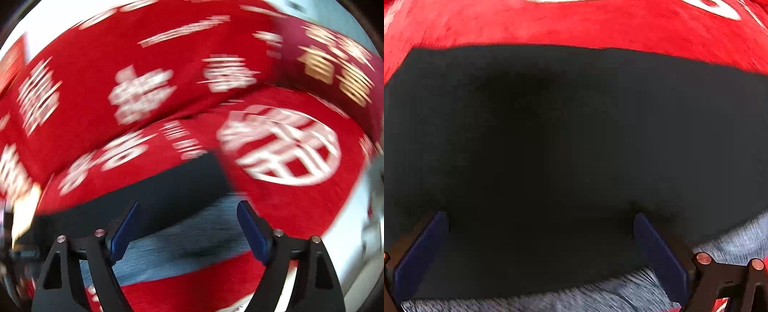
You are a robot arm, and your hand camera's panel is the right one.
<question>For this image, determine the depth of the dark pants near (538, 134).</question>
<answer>about 11.4 cm</answer>
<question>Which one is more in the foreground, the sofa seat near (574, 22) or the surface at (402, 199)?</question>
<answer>the surface at (402, 199)</answer>
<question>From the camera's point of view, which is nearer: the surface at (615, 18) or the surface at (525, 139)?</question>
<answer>the surface at (525, 139)</answer>
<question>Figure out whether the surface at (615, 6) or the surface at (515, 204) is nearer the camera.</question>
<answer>the surface at (515, 204)</answer>
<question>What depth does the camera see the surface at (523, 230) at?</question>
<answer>about 10.4 cm</answer>
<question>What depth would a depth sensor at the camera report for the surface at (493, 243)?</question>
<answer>about 10.0 cm</answer>
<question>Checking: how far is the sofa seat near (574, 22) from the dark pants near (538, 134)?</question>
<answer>about 12.3 cm</answer>
